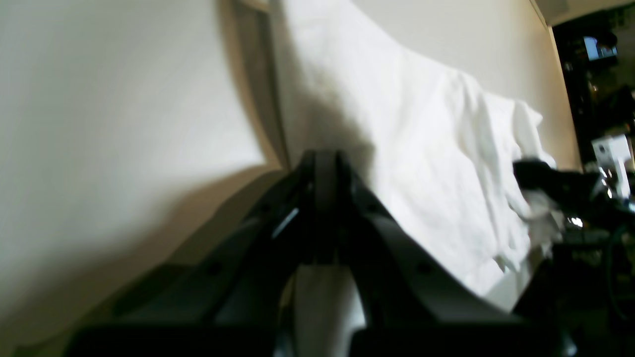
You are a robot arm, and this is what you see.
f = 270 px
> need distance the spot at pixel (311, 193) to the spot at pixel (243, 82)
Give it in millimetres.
63 mm
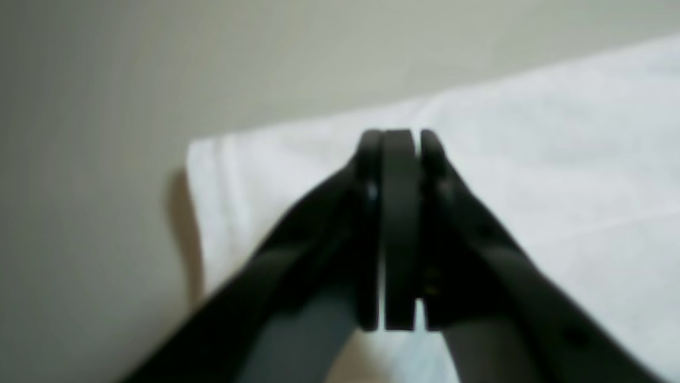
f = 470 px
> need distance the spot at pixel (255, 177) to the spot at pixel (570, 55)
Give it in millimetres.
136 mm
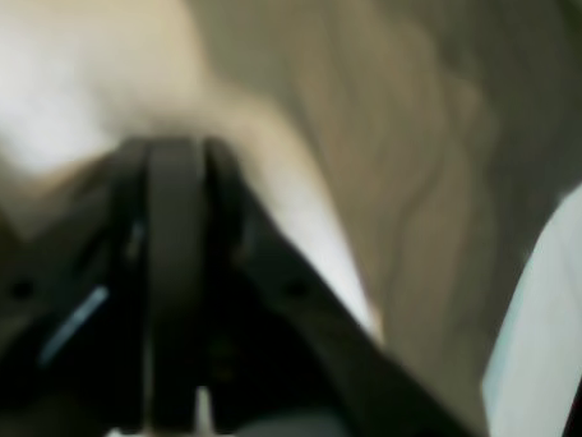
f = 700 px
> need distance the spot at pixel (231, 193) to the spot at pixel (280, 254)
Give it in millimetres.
15 mm
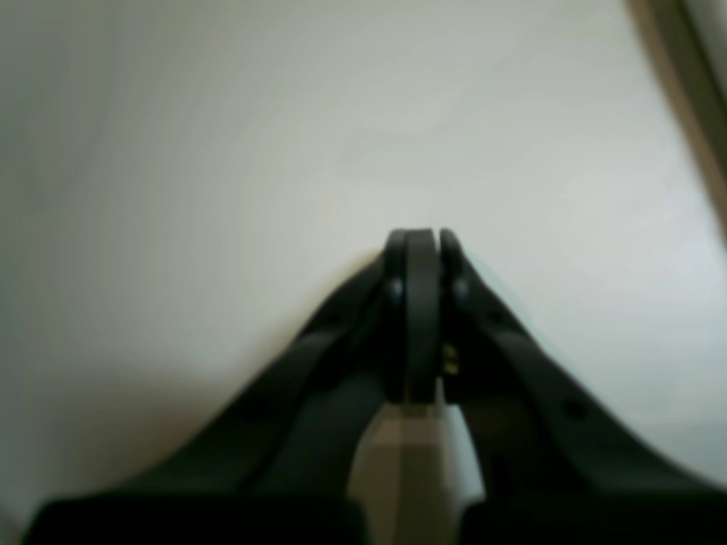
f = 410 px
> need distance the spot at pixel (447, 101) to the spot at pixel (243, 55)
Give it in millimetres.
93 mm
